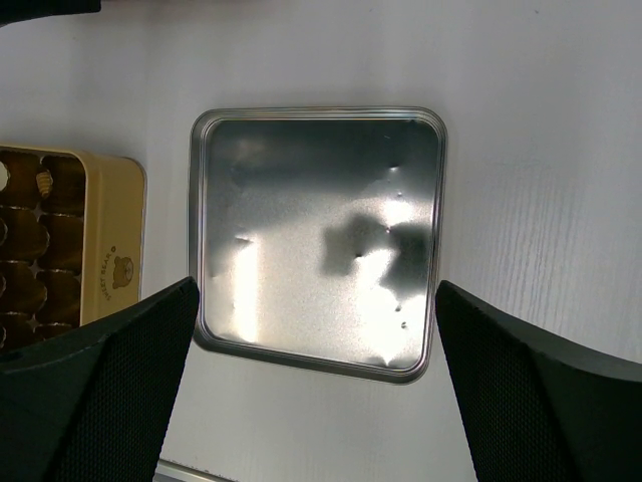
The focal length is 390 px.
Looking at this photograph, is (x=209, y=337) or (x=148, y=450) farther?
(x=209, y=337)

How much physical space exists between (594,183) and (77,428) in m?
0.275

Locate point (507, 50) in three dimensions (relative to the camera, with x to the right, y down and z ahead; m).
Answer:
(0.115, -0.118, 0.242)

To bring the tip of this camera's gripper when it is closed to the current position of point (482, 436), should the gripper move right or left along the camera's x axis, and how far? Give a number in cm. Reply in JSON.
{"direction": "right", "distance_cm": 4.7}

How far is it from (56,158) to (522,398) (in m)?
0.321

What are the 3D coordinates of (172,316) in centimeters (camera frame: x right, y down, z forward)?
(-4.8, 2.4, 12.4)

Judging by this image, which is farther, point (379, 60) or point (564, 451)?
point (379, 60)

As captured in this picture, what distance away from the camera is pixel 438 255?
0.263m

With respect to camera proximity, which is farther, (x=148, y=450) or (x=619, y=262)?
(x=619, y=262)

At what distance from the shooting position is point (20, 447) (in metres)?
0.065

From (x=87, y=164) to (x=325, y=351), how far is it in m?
0.215

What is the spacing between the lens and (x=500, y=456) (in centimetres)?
9.6

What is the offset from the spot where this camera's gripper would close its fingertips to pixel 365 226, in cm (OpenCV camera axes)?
(3.3, -2.8, 12.7)

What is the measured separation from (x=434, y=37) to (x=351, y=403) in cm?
26.0

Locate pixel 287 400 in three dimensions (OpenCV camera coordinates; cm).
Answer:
(-2.7, 12.4, 30.5)

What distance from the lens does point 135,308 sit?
0.109 meters

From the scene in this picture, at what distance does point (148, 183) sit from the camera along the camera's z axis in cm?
32.2

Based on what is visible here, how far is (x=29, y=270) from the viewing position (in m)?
0.300

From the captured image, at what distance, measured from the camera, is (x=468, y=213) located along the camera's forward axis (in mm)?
257

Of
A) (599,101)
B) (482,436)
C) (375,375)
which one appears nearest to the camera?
(482,436)

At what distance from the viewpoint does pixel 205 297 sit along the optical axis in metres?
0.317

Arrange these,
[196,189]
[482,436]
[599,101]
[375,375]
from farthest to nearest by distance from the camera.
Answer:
[196,189]
[375,375]
[599,101]
[482,436]

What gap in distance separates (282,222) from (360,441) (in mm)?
173

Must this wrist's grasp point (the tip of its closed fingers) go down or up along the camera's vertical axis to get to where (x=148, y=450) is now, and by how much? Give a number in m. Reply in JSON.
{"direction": "down", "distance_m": 0.041}

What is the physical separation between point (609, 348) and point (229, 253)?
0.872ft

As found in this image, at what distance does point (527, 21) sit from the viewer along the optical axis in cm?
23.8

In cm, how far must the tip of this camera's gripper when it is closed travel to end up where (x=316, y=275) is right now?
14.0
